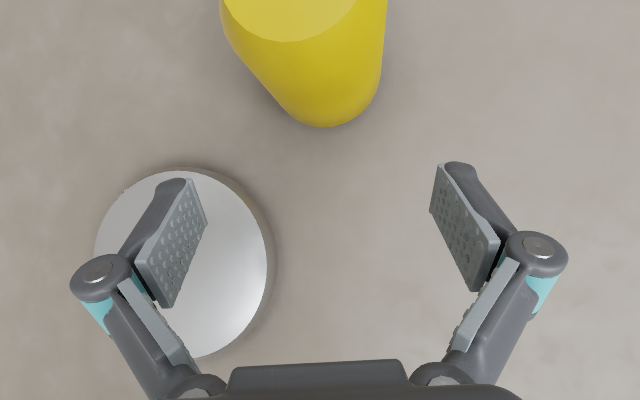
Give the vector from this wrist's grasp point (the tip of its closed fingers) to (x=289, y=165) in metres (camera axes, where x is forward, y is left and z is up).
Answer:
(0.135, 0.024, 0.026)

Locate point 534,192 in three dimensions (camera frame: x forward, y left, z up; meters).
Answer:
(0.243, -0.160, 0.006)

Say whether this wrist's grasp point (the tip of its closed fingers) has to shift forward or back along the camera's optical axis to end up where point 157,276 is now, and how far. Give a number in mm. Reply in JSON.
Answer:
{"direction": "back", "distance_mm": 35}

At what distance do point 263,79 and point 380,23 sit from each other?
0.069m

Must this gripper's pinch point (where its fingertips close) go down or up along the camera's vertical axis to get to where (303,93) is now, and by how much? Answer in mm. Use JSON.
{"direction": "up", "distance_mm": 59}

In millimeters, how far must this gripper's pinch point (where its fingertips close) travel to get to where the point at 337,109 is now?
109

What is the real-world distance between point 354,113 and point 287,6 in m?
0.114

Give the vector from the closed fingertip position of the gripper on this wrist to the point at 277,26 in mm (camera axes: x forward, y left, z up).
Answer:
(14, 18, 77)

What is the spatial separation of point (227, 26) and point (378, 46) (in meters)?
0.083

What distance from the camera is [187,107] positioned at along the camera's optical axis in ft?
0.937

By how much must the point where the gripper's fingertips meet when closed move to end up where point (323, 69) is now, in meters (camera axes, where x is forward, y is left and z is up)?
(0.027, -0.003, 0.063)

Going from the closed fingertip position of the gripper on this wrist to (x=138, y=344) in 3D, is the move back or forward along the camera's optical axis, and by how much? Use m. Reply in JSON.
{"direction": "back", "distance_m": 0.057}

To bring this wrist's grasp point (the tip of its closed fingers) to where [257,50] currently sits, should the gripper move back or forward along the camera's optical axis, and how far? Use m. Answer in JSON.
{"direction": "forward", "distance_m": 0.023}

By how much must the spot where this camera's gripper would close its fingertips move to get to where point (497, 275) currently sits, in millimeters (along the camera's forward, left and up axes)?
(-52, -47, -22)

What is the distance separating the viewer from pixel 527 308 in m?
0.085

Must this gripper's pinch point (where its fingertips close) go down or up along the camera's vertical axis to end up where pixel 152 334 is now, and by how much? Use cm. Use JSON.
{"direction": "down", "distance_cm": 3.4}

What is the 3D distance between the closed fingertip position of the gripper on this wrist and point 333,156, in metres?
0.134

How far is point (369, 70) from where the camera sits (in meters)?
0.198

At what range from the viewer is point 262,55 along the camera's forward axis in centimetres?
16.0

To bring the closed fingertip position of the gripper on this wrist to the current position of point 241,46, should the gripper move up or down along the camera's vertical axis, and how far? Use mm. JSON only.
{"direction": "up", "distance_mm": 75}
